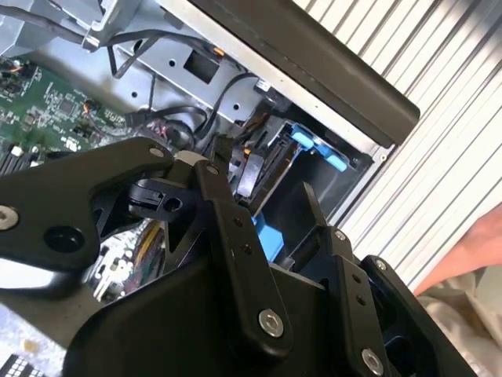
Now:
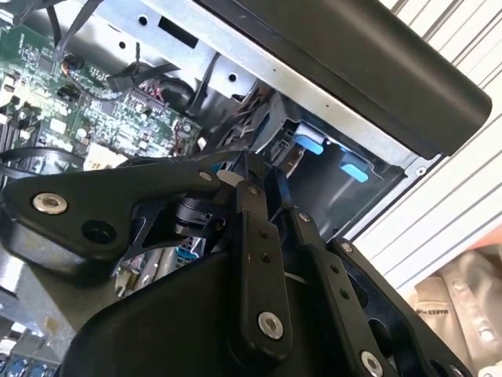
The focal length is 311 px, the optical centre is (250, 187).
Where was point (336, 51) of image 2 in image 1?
[321, 70]
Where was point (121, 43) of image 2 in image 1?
[133, 93]
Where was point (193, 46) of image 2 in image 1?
[208, 82]
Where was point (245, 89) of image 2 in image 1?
[245, 116]
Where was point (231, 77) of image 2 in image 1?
[235, 106]
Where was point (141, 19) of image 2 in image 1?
[171, 62]
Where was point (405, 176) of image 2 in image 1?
[373, 162]
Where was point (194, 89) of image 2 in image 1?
[192, 131]
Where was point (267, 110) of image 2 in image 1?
[263, 130]
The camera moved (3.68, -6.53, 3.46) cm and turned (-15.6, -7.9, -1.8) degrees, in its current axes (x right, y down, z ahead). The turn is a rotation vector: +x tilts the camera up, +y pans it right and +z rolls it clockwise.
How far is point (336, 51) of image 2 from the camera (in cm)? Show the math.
Match in image 1: (321, 70)
Lens distortion: small
Without the rotation = (321, 70) rotated by (15.6, 7.9, 1.8) degrees = (390, -46)
Shift in y = -46 − 51 = -97 px
Pixels from centre = -46 − 187 = -233 px
Depth = (focal length × move down − pixels from centre × move ahead) ÷ shift = (311 × (-6.53) − (-233) × 3.46) ÷ (-97) = (-2030.83 − (-806.18)) ÷ (-97) = -1224.65 ÷ (-97) = 12.6 cm
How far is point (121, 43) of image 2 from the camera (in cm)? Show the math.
Match in image 1: (133, 93)
Lens distortion: small
Without the rotation = (133, 93) rotated by (15.6, 7.9, 1.8) degrees = (173, -7)
Shift in x = 173 − 121 = 52 px
Pixels from centre = 173 − 250 = -77 px
Depth = (focal length × move right − pixels from centre × move ahead) ÷ shift = (311 × 3.68 − (-77) × 3.46) ÷ 52 = (1144.48 − (-266.42)) ÷ 52 = 1410.9 ÷ 52 = 27.1 cm
